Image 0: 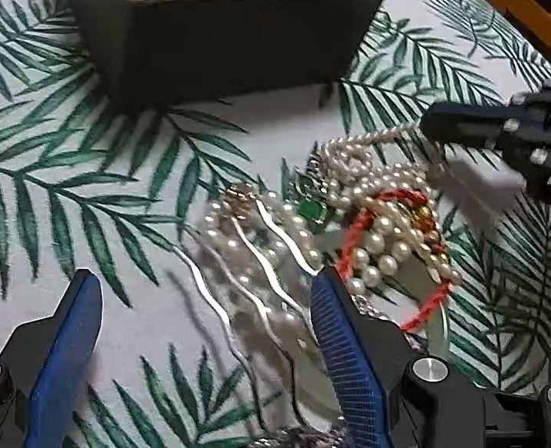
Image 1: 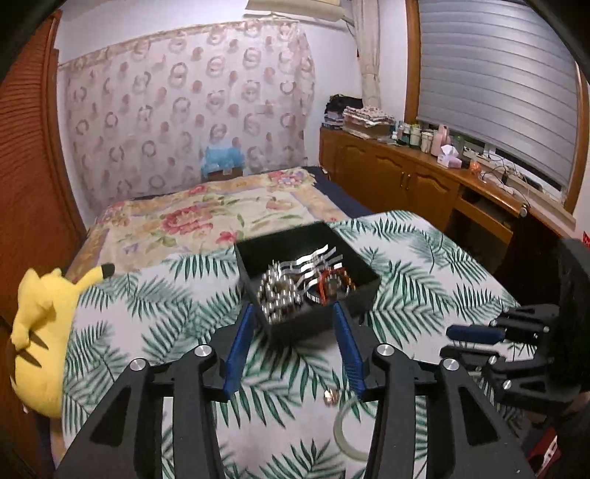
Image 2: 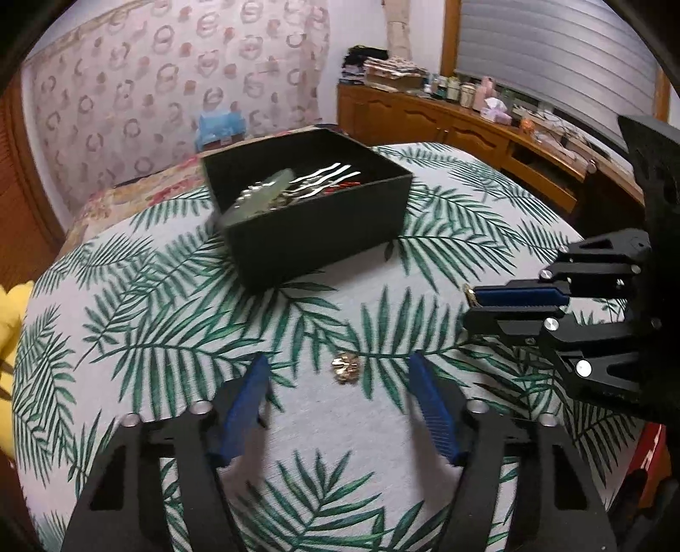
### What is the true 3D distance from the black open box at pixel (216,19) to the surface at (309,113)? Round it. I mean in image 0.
0.07 m

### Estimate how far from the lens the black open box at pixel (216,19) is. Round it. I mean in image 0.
0.17 m

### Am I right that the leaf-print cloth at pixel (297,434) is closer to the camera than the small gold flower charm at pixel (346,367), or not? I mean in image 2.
yes

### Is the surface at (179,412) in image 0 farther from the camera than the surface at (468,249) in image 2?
no

